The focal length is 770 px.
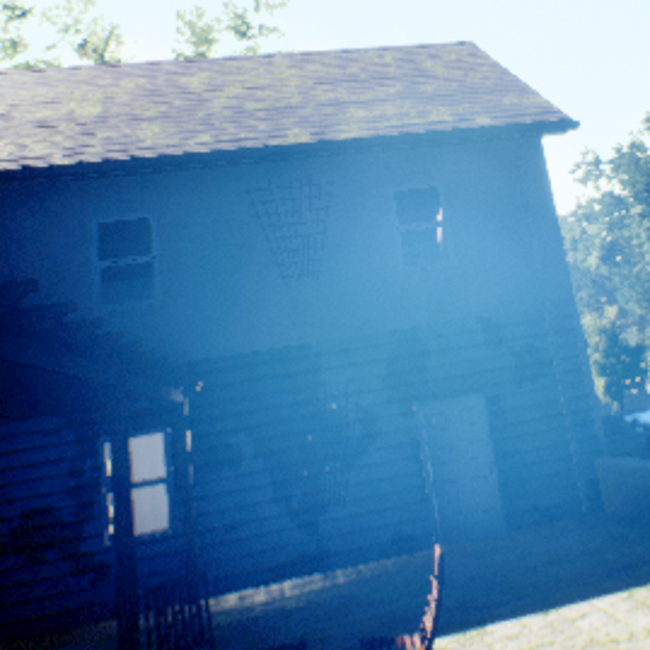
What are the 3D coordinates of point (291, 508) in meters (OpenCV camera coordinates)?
(-0.42, 2.76, 13.23)

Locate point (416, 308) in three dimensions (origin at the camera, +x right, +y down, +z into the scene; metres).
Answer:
(1.64, -0.33, 13.66)

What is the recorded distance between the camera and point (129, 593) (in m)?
8.22

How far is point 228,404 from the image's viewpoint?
43.9 ft

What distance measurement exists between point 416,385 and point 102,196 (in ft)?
20.3

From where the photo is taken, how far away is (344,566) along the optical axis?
13163 mm

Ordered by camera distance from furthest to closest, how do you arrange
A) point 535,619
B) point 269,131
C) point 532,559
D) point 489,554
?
point 269,131
point 489,554
point 532,559
point 535,619

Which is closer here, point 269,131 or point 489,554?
point 489,554

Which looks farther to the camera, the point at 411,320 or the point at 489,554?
the point at 411,320

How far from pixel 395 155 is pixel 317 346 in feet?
12.1

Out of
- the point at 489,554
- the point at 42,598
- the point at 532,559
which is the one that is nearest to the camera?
the point at 532,559

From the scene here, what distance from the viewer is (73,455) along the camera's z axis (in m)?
13.2

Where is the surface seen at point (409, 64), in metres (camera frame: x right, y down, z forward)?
(2.03, -6.37, 18.08)

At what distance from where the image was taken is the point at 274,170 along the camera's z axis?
13.9 m

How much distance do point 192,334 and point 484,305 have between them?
496 centimetres

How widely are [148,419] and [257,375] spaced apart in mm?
1746

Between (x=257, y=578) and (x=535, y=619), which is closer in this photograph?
(x=535, y=619)

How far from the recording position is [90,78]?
1830 cm

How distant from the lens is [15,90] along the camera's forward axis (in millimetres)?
17690

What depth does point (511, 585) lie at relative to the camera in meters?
9.64

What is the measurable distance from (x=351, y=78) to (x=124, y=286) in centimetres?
990

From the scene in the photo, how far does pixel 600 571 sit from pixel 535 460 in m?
4.12

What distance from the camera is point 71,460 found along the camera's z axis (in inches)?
521
